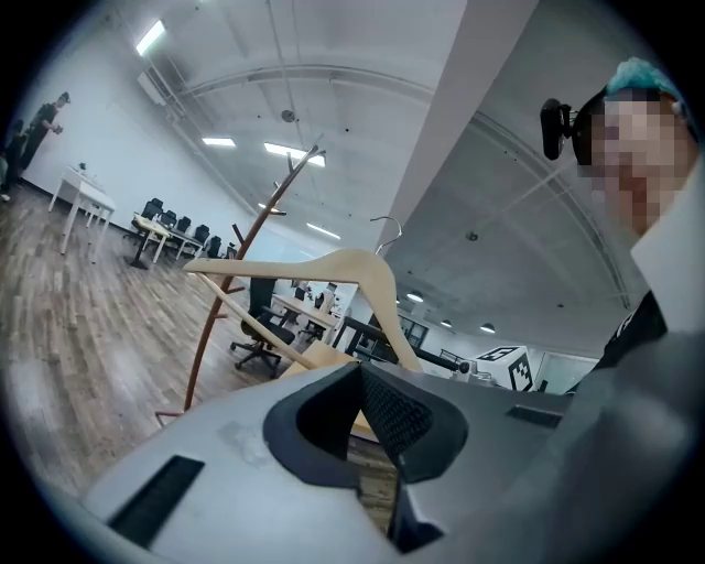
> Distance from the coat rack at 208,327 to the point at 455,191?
Around 3.17 meters
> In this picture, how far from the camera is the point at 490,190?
Around 1.82 meters
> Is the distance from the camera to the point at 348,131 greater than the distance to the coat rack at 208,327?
Yes
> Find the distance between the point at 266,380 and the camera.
Around 1.46 meters
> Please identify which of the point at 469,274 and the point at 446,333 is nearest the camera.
The point at 469,274
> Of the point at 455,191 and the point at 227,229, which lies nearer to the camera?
The point at 455,191
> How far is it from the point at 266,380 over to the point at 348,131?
Around 3.72 meters
